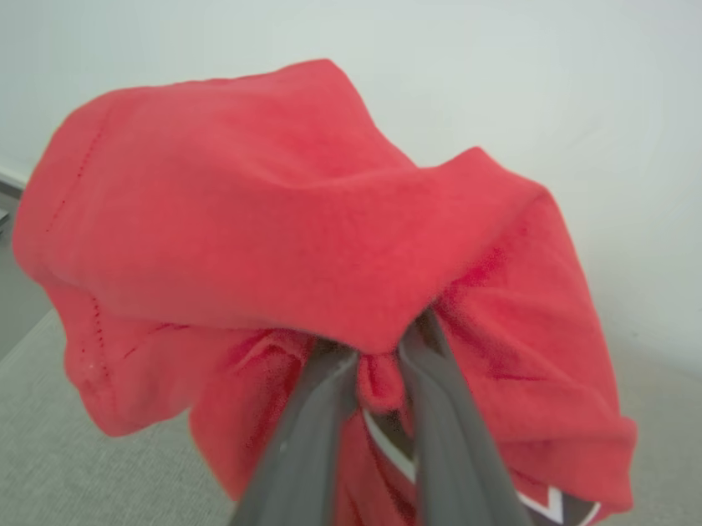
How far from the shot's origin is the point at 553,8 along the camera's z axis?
13.02 inches

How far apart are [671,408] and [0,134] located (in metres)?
0.88

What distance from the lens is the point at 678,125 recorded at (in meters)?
0.36

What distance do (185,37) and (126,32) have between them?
6.7cm

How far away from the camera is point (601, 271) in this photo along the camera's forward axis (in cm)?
47.3

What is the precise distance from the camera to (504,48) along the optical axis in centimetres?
35.8

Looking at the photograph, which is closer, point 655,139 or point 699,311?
point 655,139

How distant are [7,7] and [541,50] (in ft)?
1.81

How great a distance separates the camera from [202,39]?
41.8 cm

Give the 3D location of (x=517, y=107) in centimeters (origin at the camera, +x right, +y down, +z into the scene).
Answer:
(16.1, -15.0, 38.5)

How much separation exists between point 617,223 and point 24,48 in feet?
2.28

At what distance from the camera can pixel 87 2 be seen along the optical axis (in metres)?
0.42

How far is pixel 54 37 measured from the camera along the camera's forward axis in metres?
0.45

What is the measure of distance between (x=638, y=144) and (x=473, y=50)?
0.19m

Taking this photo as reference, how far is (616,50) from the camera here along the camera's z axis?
0.34m

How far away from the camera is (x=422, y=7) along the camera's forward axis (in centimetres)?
35.5

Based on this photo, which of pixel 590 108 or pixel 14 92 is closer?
pixel 590 108

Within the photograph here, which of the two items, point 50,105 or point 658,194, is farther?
point 50,105

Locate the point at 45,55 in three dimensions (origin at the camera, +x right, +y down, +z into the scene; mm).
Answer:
(-343, -234, 468)

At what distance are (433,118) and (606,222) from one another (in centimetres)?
22.6

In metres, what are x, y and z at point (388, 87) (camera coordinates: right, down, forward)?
(0.037, -0.173, 0.404)
